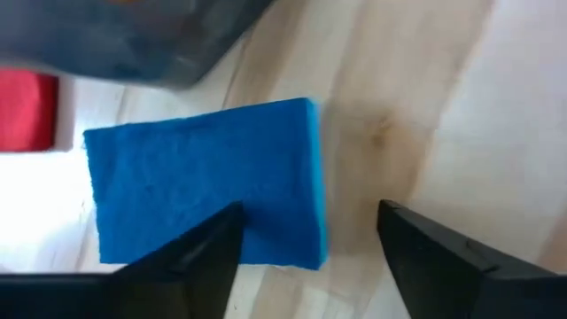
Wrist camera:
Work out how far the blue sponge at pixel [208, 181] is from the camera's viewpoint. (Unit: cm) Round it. 11 centimetres or so.
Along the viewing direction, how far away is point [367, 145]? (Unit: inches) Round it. Depth: 4 inches.
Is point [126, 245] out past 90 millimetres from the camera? Yes.
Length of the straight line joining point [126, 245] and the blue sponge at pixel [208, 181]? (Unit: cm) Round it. The distance is about 5 centimetres.
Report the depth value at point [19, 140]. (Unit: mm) It's roughly 154 millimetres from the lens.
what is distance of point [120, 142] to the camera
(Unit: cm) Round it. About 12 centimetres.
